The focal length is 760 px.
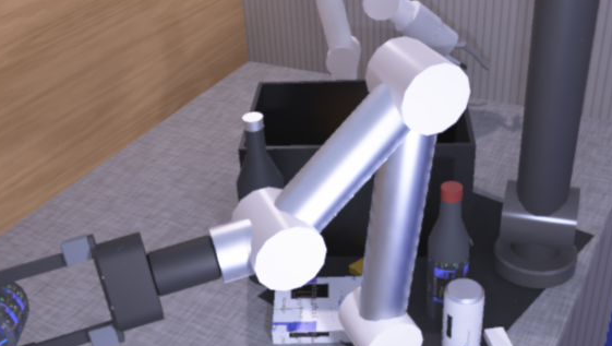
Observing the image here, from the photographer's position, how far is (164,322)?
4.001ft

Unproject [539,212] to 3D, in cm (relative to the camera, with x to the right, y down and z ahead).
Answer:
(35.9, 6.1, 118.6)

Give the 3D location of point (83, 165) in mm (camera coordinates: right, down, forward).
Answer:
(-482, -17, 1630)

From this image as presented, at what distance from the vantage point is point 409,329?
37.82 inches

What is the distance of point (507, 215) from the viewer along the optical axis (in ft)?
3.957

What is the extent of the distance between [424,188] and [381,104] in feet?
0.415

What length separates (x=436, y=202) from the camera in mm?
1267

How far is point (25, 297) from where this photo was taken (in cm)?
82.8

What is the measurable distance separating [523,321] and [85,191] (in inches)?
36.02

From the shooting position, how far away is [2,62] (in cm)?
139.0

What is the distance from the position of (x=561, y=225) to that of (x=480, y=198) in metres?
0.297

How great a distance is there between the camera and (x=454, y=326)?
3.453 feet

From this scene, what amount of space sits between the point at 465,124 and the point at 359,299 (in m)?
0.439

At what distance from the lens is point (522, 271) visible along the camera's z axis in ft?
4.034

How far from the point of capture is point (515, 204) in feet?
3.953

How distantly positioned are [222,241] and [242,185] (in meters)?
0.397

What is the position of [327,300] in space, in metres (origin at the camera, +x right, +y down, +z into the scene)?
(0.035, 0.203, 1.207)
